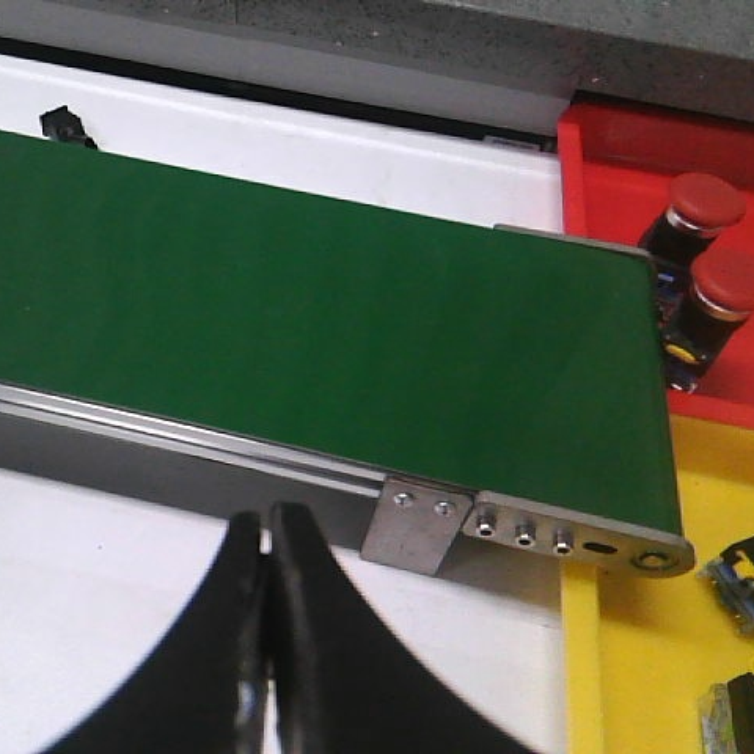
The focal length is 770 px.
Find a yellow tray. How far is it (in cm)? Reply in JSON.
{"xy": [651, 643], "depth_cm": 32.5}
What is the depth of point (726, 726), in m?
0.29
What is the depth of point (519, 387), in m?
0.32
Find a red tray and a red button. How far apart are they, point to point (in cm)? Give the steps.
Red tray: pixel (622, 153), depth ≈ 51.9 cm
Red button: pixel (702, 197), depth ≈ 39.2 cm
Offset across the image ≈ 5.9 cm
Depth offset = 51.9 - 39.2 = 12.7 cm
Total distance = √(offset across the image² + depth offset²) = √(5.9² + 12.7²) = 14.0 cm
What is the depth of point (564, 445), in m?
0.30
